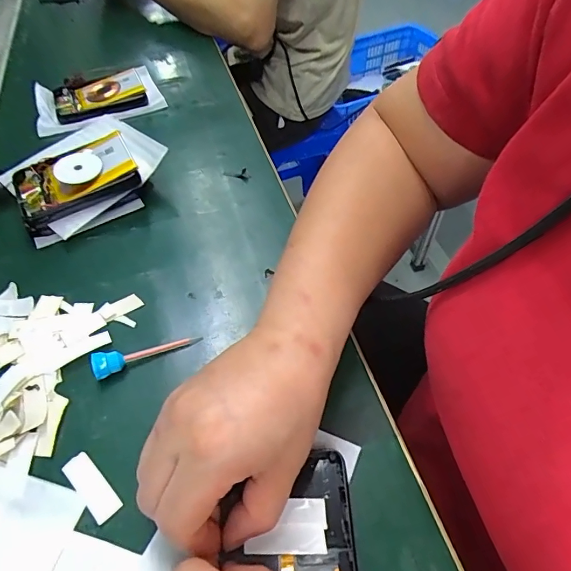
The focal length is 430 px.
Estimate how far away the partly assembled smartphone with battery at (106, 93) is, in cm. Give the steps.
Edge pixels: (55, 108), (144, 85)
Physical size ≈ 11.3 cm
Size in pixels = √((144 - 55)² + (108 - 85)²) = 92 px
Depth = focal length · physical size / size in pixels = 430 · 11.3 / 92 = 52.8 cm
